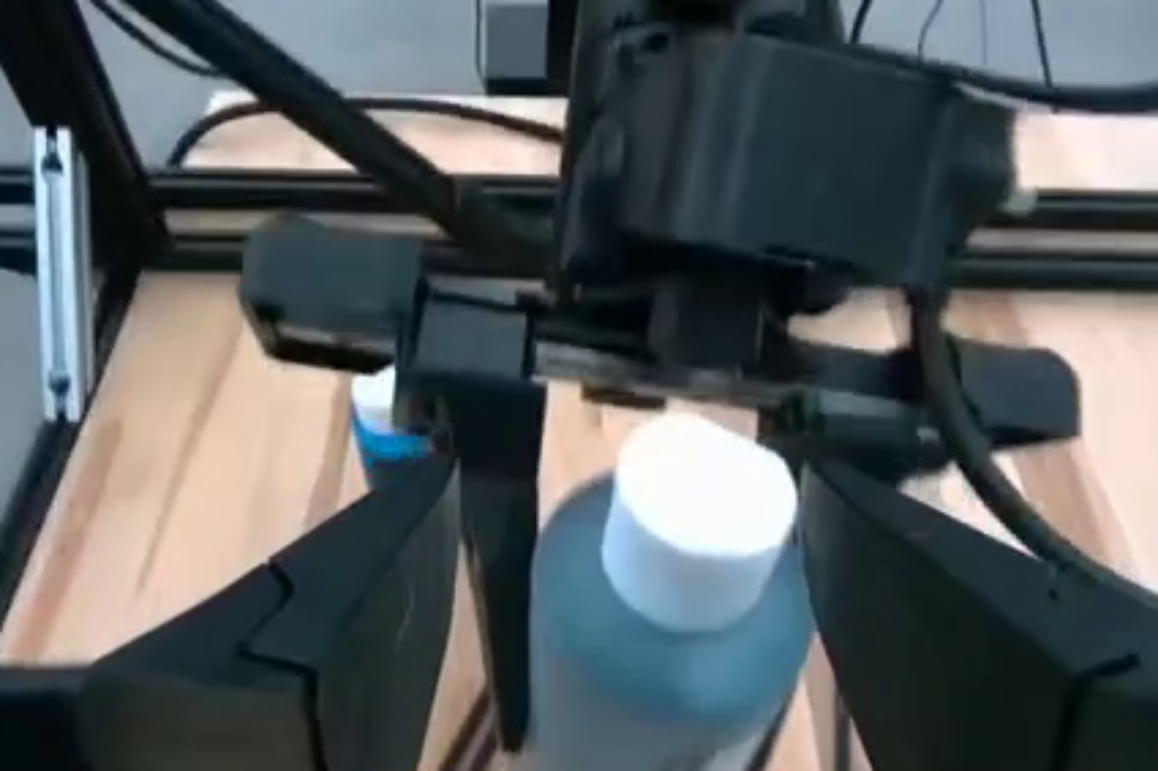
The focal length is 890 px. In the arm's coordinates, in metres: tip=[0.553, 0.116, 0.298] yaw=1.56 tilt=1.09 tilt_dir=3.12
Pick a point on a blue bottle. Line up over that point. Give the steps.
Blue bottle: pixel (671, 619)
Spot straight below the gripper: (615, 622)
Offset right in the picture ≈ 0.008 m
Offset up in the picture ≈ -0.001 m
Picture right, in the arm's axes = (cos(yaw), sin(yaw)) = (cos(1.56), sin(1.56)) = (0.011, 1.000)
Picture up, in the arm's axes = (-sin(yaw), cos(yaw)) = (-1.000, 0.011)
Move = offset right × picture right + offset up × picture up = 0.008 × (0.011, 1.000) + (-0.001) × (-1.000, 0.011) = (0.001, 0.008) m
Goal = tip + move = (0.553, 0.116) + (0.001, 0.008) = (0.554, 0.124) m
Distance to move = √(0.001² + 0.008²) = 0.008 m
Lined up already (within 0.02 m)? 0.008 < 0.02, so yes
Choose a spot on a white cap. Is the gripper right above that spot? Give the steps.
White cap: pixel (701, 513)
Spot straight below the gripper: (615, 622)
Offset right in the picture ≈ 0.011 m
Offset up in the picture ≈ 0.008 m
Picture right, in the arm's axes = (cos(yaw), sin(yaw)) = (cos(1.56), sin(1.56)) = (0.011, 1.000)
Picture up, in the arm's axes = (-sin(yaw), cos(yaw)) = (-1.000, 0.011)
Move = offset right × picture right + offset up × picture up = 0.011 × (0.011, 1.000) + 0.008 × (-1.000, 0.011) = (-0.008, 0.011) m
Goal = tip + move = (0.553, 0.116) + (-0.008, 0.011) = (0.545, 0.127) m
Distance to move = √((-0.008)² + 0.011²) = 0.014 m
Lined up (within 0.02 m)? 0.014 < 0.02, so yes
